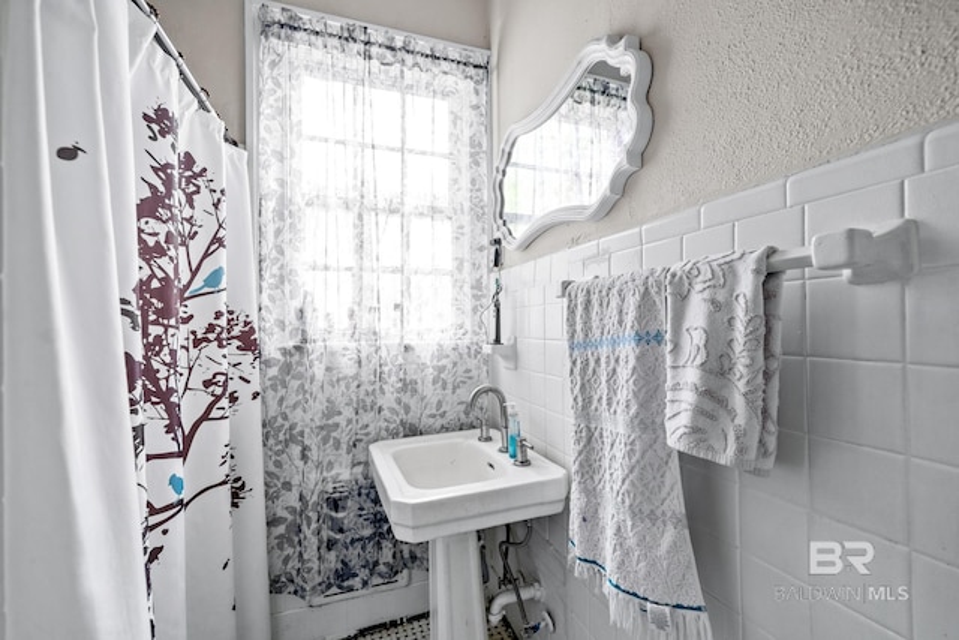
Prompt: What's the distance to the ornate white mirror from the camera position, in cm?
Response: 96

Prompt: Say how far the ornate white mirror at (576,144) is from the embroidered hand towel at (722,358). Report lengths in cm.
Response: 56

Prompt: Let me know the depth of the embroidered hand towel at (722,358). Report lengths in cm.
Response: 56

